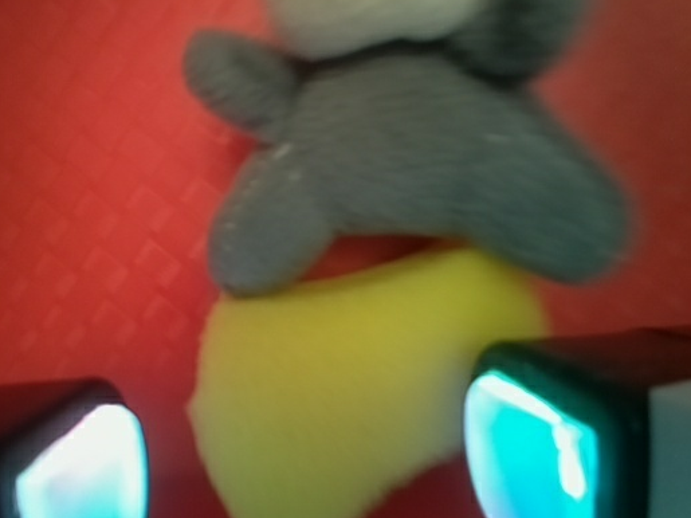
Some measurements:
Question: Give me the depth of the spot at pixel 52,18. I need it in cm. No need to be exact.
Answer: 9

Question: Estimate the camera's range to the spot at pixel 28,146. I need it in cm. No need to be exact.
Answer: 9

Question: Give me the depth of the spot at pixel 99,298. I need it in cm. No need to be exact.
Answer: 10

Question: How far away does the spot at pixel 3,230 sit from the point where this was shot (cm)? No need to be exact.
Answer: 9

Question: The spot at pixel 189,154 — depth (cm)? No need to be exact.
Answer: 9

